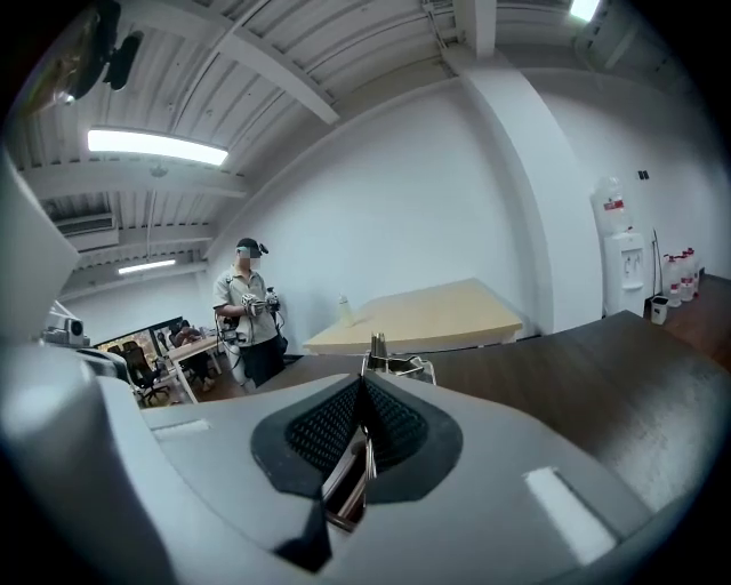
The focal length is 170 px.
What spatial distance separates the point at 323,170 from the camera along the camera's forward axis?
1.670 metres

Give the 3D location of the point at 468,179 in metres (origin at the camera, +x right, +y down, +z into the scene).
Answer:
(0.869, -0.931, 1.172)

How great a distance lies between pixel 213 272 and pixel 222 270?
59.9 centimetres

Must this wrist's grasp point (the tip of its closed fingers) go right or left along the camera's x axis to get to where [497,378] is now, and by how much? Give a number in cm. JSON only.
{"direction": "right", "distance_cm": 29.1}

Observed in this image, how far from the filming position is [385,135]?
4.363ft

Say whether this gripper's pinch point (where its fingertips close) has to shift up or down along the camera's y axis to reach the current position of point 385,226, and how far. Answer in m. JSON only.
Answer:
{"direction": "up", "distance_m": 0.660}

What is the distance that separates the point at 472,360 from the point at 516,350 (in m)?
0.123

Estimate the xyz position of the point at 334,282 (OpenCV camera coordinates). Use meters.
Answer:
(-0.351, -0.095, 1.941)

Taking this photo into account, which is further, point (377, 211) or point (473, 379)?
point (377, 211)

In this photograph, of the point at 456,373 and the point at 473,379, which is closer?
the point at 473,379

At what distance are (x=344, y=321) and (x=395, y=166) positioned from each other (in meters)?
1.445

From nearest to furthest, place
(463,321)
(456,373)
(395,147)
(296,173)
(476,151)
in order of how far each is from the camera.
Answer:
1. (456,373)
2. (463,321)
3. (476,151)
4. (395,147)
5. (296,173)

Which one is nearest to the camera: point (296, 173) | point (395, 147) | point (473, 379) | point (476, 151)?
point (473, 379)

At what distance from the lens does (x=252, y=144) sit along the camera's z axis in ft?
4.916

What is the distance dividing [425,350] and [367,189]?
155.0 centimetres

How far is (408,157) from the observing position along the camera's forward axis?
4.321 ft

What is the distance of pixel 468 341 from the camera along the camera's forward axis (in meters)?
0.528

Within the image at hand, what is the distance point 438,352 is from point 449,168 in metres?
1.520

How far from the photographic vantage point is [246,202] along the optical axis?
2.154 m

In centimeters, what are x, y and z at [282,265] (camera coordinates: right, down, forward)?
(-112.6, -35.0, 222.5)

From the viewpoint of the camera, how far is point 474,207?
3.980 feet

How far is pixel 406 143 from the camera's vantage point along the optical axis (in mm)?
1285

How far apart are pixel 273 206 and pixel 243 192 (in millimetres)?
555

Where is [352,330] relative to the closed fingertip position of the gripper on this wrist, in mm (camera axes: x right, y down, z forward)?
(-62, 165, 825)

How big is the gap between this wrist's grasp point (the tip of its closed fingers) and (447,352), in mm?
449

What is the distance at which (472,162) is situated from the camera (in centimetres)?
111.7

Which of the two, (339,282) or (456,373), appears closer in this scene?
(456,373)
